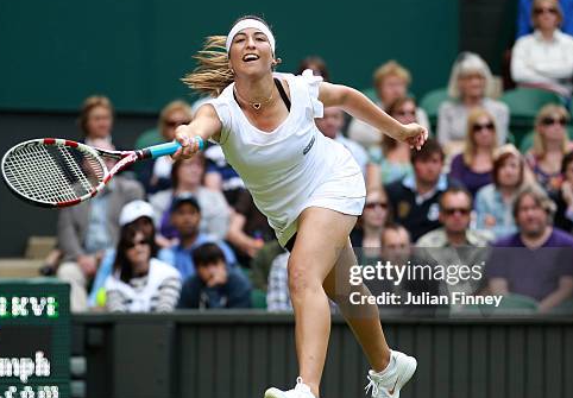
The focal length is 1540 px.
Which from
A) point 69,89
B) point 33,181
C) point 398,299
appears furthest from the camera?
point 69,89

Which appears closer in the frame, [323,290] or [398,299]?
[323,290]

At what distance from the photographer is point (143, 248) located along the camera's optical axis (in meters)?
9.68

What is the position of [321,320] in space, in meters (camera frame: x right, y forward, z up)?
(0.14, 6.19, -0.49)

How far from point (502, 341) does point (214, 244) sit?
193 cm

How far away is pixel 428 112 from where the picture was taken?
12.1 metres

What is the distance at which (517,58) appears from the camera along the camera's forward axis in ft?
40.3

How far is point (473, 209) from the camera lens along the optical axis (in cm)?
1051

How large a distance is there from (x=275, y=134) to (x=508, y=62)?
21.6 feet

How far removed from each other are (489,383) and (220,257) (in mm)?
1850

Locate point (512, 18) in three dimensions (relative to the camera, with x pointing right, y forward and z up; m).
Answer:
(1.98, 13.56, 1.58)

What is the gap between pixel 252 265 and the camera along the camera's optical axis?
1030 cm

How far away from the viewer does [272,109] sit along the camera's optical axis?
6.48 meters

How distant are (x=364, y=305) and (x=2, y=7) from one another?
21.7 ft

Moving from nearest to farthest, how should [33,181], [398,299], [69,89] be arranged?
1. [33,181]
2. [398,299]
3. [69,89]

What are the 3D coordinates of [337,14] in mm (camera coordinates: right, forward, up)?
(431, 13177, 1571)

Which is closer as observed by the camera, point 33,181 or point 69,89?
point 33,181

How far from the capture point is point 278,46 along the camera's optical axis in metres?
12.9

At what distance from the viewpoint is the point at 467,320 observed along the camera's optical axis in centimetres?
932

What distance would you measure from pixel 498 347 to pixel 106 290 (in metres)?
2.49

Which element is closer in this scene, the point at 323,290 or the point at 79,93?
the point at 323,290

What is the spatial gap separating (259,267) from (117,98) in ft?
10.3

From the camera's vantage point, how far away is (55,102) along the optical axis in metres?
12.6
